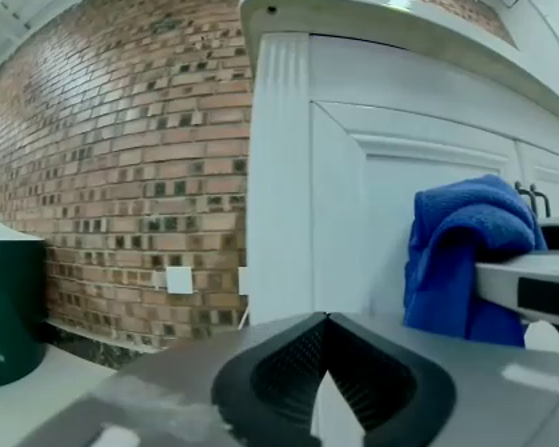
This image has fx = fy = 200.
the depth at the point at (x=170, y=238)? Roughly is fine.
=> 0.64 m.
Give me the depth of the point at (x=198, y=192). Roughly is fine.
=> 0.64 m.
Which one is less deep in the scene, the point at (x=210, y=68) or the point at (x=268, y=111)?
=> The point at (x=268, y=111).
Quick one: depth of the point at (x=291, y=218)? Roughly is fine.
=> 0.16 m.
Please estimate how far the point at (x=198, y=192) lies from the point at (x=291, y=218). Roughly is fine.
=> 0.56 m.
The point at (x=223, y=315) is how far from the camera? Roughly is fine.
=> 0.62 m.
